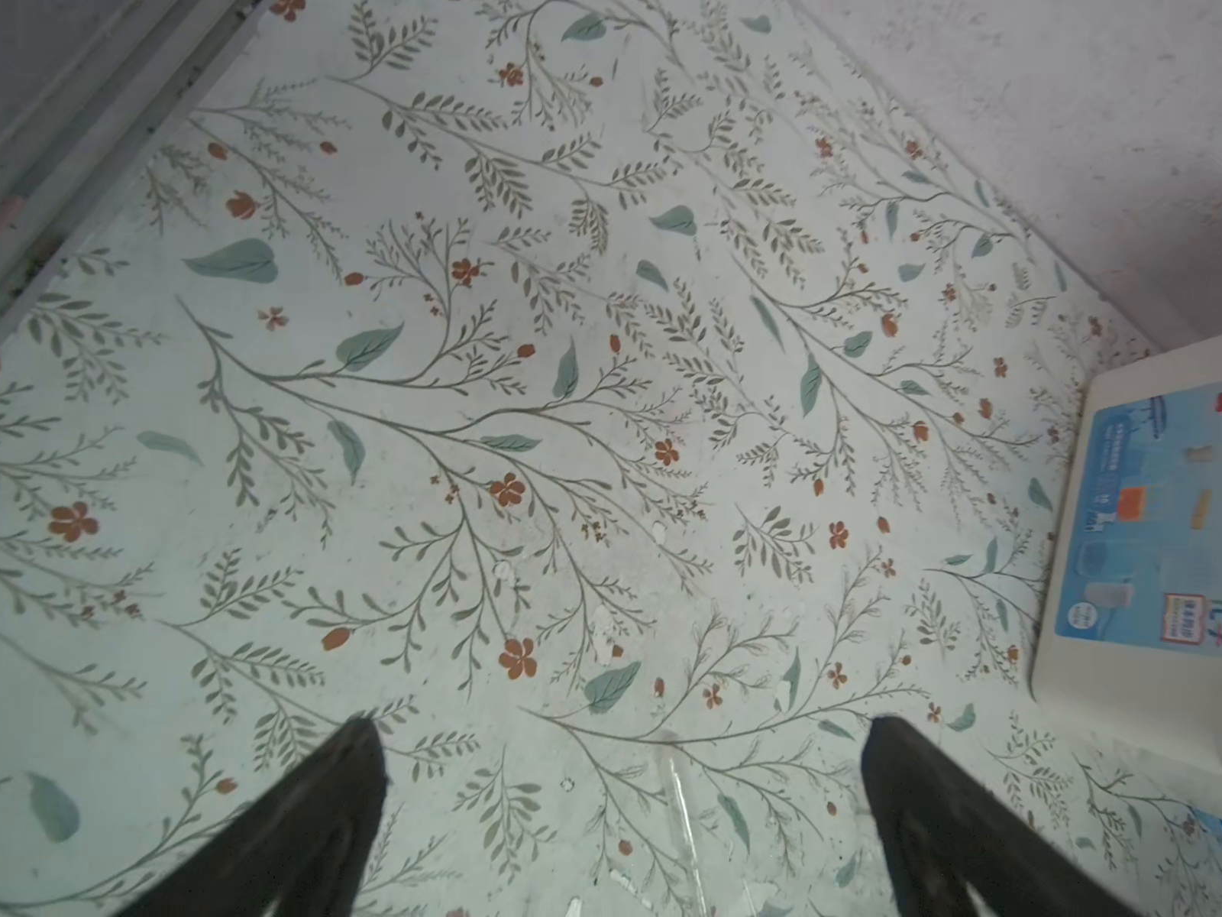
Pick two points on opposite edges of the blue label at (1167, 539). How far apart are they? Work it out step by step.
True span ≈ 17.6 cm
Edges: (1154, 647), (1186, 390)
Apparent span = sqrt((1186 - 1154)^2 + (647 - 390)^2) = 259 px
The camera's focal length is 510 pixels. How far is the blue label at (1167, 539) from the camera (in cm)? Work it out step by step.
Distance from the camera = focal length * true span / apparent span = 510 * 17.6 / 259 = 34.7 cm
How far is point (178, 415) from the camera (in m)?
0.212
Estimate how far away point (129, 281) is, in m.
0.212
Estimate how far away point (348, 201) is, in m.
0.247
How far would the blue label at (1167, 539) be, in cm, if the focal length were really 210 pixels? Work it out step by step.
Distance from the camera = focal length * true span / apparent span = 210 * 17.6 / 259 = 14.3 cm
